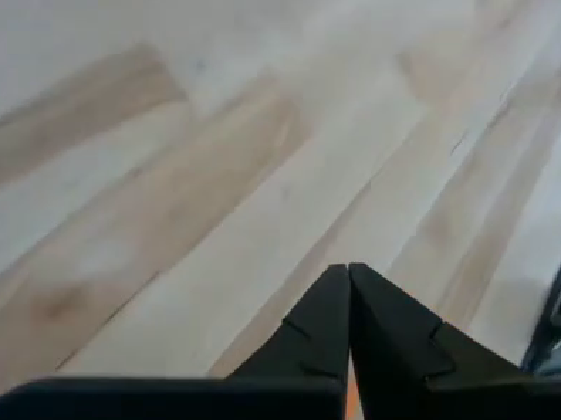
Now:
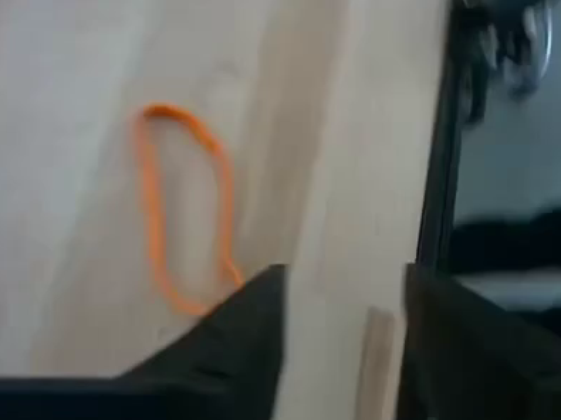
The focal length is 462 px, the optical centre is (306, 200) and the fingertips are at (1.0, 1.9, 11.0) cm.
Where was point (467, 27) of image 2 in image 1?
[548, 334]
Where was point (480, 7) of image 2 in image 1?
out of view
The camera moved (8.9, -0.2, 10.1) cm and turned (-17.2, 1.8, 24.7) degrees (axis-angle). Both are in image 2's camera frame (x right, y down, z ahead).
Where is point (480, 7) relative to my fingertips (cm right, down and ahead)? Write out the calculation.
Match in image 1: out of view, so can't triangulate
Estimated depth ≈ 23.3 cm
Right of the camera = (x − centre x) × depth ÷ focal length = (480 − 306) × 23.3 ÷ 462 = 8.8 cm
Down from the camera = (y − centre y) × depth ÷ focal length = (7 − 200) × 23.3 ÷ 462 = -9.7 cm
Offset = (right, down, depth) − fingertips = (8.8, -9.7, 23.3) − (1.0, 1.9, 11.0) = (7.8, -11.6, 12.3) cm
Between the fingers? no
